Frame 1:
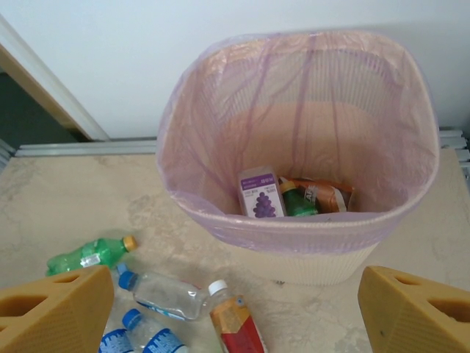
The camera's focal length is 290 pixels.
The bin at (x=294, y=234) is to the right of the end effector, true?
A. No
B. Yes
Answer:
B.
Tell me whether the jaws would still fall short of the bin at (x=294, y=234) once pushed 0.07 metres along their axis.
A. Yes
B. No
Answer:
A.
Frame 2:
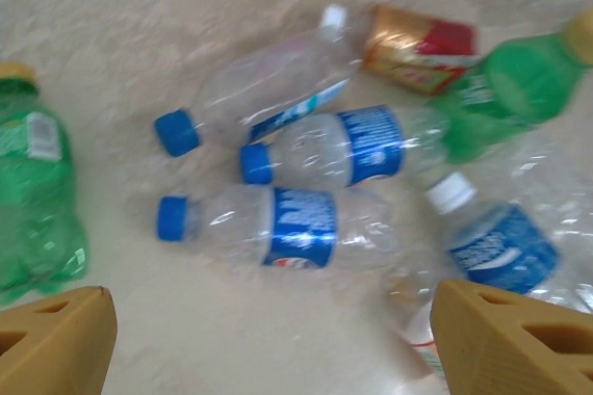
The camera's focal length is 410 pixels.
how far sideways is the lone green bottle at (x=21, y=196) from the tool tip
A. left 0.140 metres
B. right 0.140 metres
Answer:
A.
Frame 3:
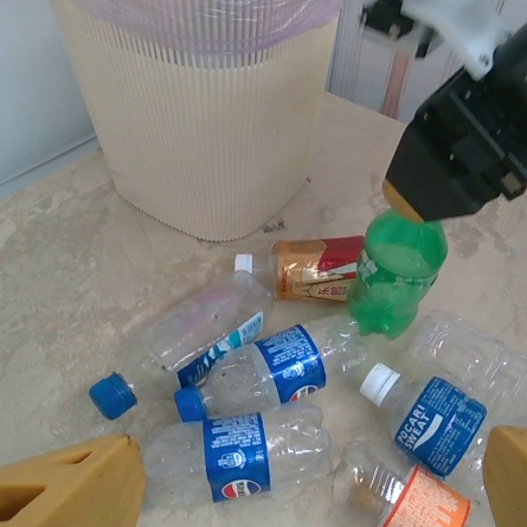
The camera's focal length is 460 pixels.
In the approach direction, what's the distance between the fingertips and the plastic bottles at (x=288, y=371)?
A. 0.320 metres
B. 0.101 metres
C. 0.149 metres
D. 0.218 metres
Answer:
D.
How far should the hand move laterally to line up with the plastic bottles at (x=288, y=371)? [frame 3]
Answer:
Left 0.016 metres
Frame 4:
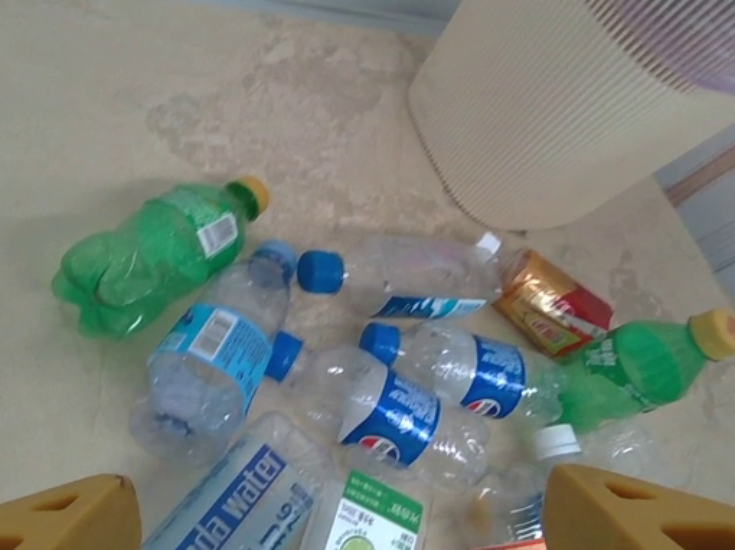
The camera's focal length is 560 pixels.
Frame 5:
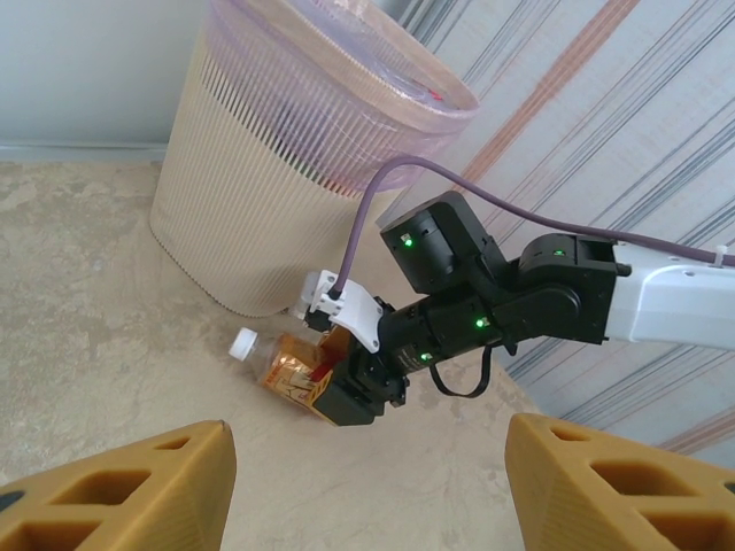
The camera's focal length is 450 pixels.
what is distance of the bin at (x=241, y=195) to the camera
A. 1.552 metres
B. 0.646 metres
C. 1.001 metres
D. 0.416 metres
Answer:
D.
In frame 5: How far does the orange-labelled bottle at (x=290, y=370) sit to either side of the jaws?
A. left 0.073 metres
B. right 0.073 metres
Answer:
A.
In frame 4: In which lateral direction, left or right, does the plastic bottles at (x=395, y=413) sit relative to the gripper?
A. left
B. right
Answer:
B.
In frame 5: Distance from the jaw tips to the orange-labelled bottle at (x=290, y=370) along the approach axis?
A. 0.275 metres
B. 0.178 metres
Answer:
A.
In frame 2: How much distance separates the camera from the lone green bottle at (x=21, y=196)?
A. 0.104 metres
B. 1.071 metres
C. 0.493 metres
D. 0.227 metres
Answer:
D.
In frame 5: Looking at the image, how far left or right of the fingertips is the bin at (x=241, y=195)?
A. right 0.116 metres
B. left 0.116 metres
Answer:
B.
